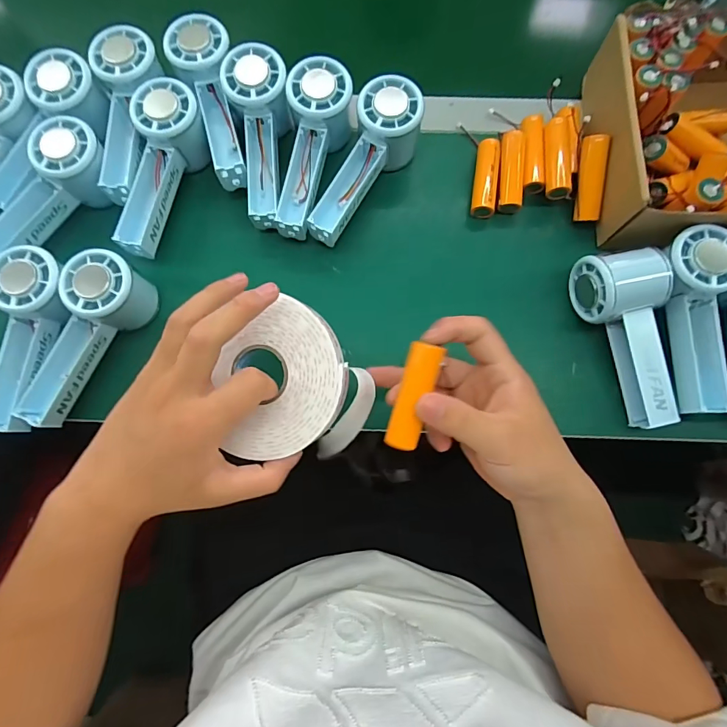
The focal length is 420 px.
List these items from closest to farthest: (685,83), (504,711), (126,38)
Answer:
(504,711) < (685,83) < (126,38)

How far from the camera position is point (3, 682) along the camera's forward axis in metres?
0.26

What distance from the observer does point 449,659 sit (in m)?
0.31

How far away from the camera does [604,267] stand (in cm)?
33.7

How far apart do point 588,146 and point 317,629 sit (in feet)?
1.57

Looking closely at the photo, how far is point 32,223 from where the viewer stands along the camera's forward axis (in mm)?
372

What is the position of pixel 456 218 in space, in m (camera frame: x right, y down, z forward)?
(0.092, -0.143, 0.414)

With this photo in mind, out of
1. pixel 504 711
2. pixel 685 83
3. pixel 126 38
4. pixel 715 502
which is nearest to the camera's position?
pixel 504 711

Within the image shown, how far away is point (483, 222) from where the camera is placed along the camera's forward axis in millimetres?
411

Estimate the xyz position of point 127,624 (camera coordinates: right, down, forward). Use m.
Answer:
(-0.518, 0.571, 0.916)

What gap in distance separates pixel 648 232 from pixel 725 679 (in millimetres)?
1163

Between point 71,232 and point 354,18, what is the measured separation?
1.01 m

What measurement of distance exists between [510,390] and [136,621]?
1.04m

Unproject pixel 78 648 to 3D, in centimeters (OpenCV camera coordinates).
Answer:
(-19.9, 19.9, 29.3)

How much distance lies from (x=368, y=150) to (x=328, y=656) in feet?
1.41

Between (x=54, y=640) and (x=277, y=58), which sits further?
(x=277, y=58)

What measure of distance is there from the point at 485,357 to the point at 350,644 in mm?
254

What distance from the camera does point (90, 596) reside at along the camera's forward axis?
0.943ft

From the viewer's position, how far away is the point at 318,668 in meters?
0.31

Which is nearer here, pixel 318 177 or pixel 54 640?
pixel 54 640

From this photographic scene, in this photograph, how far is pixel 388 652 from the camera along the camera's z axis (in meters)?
0.33

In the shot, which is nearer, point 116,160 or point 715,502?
point 116,160

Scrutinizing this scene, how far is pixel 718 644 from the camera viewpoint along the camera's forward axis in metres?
0.92
